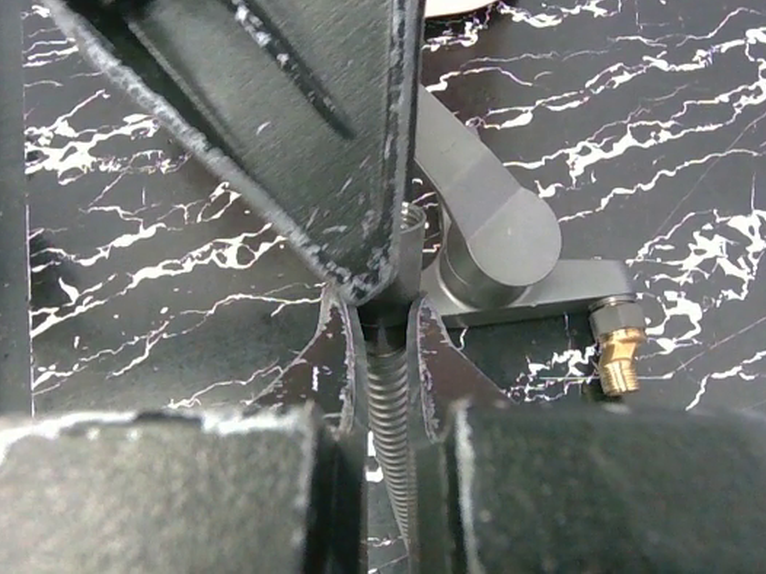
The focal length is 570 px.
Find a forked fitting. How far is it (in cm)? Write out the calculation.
Location: (618, 319)
Opposite edges: (614, 298), (629, 391)
Size in the image = √((629 - 614)² + (391 - 298)²) = 94 px
Physical size ≈ 5.1 cm
Distance from the camera = focal length × physical size / size in the image = 570 × 5.1 / 94 = 30.9 cm
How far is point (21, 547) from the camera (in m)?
0.030
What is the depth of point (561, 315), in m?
0.346
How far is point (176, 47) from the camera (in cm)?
10.3
